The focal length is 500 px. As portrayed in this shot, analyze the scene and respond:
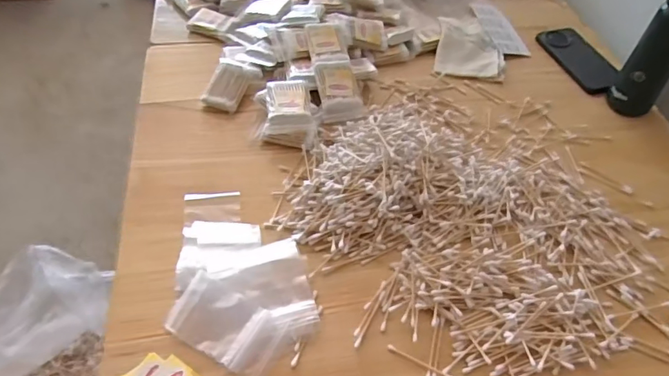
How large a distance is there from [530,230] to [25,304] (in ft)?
2.653

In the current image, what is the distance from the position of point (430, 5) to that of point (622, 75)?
1.121 feet

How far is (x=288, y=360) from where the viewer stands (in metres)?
0.482

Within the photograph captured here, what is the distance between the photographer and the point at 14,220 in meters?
1.281

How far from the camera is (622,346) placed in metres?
0.489

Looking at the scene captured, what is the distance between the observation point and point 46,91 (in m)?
1.499

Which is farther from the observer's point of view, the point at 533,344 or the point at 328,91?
the point at 328,91

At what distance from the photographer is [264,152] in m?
0.683

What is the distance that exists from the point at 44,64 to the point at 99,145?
1.438 ft

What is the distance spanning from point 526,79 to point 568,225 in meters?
0.280

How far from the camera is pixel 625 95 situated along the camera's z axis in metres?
0.688

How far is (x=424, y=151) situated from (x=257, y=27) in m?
0.334

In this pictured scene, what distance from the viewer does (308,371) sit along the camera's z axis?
1.573 feet

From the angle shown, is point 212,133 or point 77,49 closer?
point 212,133

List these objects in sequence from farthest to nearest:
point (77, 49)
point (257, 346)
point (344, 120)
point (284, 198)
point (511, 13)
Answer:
point (77, 49), point (511, 13), point (344, 120), point (284, 198), point (257, 346)

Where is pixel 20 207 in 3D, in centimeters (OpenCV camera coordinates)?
(-80.9, 5.0, 130.0)

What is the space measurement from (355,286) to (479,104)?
1.156 ft

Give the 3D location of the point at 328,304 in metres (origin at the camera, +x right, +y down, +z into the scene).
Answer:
(-0.006, 0.122, 0.521)

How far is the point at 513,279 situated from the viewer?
530 mm

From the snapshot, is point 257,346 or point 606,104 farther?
point 606,104

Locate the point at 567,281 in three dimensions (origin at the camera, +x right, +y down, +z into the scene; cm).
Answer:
(25.1, 10.1, 53.5)

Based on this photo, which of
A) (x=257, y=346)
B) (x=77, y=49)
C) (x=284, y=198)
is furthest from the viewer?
(x=77, y=49)

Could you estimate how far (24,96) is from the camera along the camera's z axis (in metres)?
1.449
